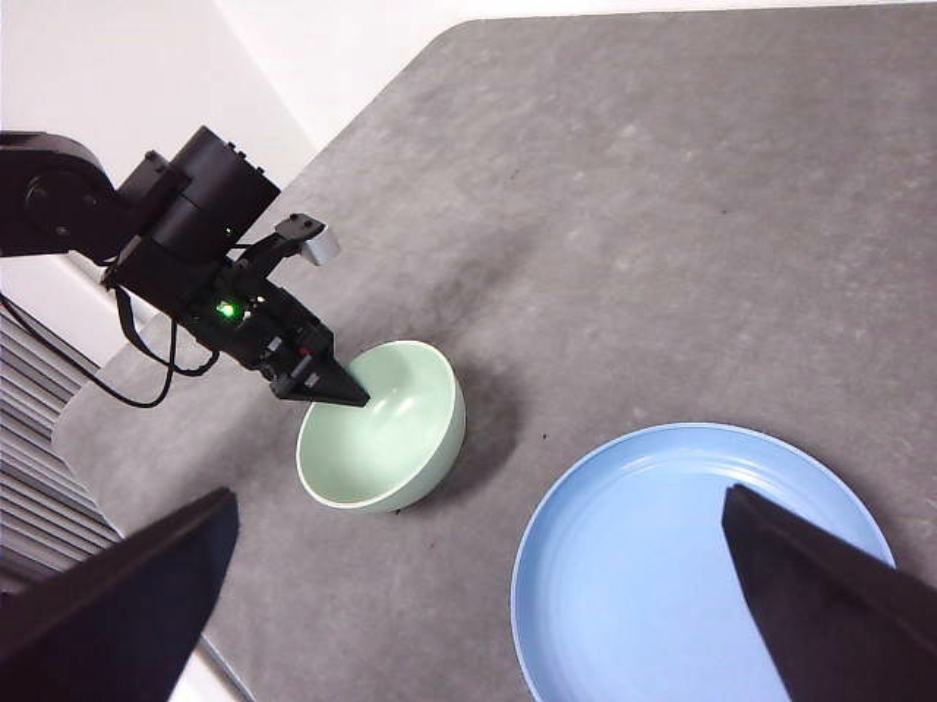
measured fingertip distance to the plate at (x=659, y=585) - 29.7 centimeters
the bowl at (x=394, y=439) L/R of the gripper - left
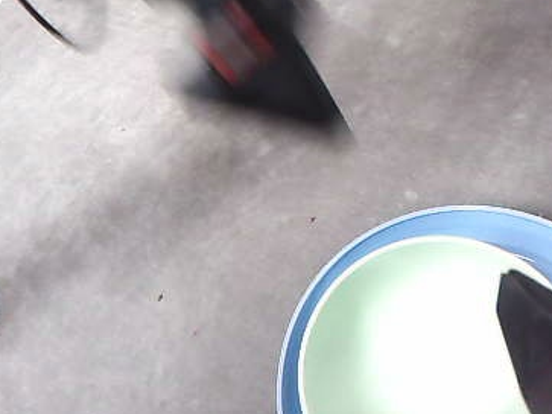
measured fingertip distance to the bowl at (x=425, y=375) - 30.0 centimeters
